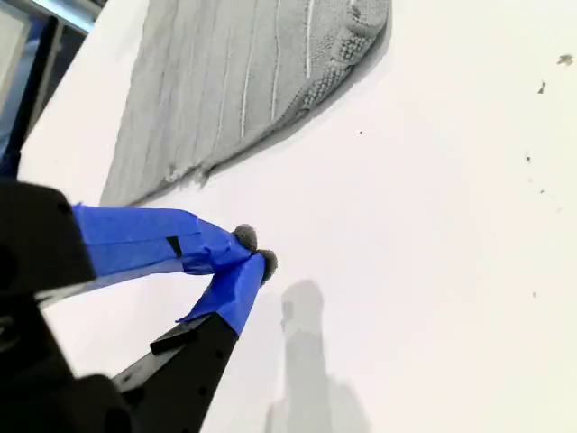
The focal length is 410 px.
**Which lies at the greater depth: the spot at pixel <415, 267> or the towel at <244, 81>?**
Farther: the towel at <244, 81>

